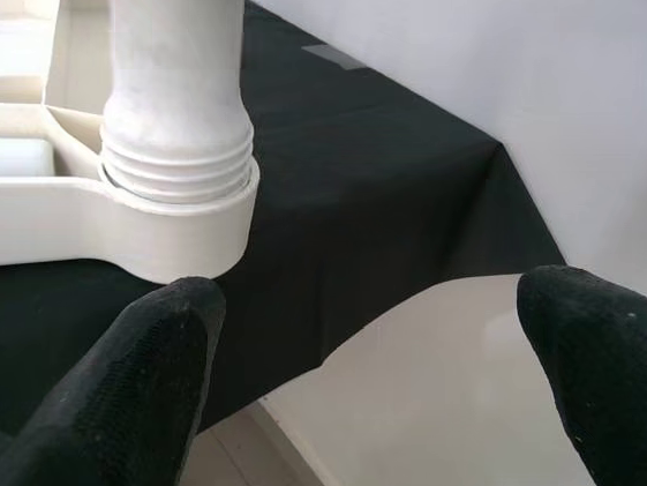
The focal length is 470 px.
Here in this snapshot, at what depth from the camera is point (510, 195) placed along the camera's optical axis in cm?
36.7

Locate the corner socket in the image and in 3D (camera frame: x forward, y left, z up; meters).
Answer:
(168, 218), at (0.194, 0.062, 0.010)

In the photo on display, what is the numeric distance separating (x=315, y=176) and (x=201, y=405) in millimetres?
217

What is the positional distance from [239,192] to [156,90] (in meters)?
0.053

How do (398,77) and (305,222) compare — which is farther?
(398,77)

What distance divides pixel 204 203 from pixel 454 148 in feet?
0.735

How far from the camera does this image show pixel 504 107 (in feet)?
1.165

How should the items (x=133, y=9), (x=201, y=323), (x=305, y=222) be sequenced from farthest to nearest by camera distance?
(x=305, y=222), (x=133, y=9), (x=201, y=323)

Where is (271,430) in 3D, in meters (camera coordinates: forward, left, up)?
(0.869, 0.093, -0.340)

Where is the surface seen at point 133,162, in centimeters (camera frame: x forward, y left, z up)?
(18.5, 7.3, 3.1)

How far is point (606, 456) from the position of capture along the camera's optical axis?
7.2 cm

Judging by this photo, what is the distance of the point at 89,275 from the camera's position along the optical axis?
0.213m

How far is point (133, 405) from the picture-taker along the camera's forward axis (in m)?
0.065

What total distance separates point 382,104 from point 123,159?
0.252 meters

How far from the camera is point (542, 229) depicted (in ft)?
1.174

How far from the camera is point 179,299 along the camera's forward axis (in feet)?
0.279

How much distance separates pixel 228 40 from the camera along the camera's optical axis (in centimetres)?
17.9
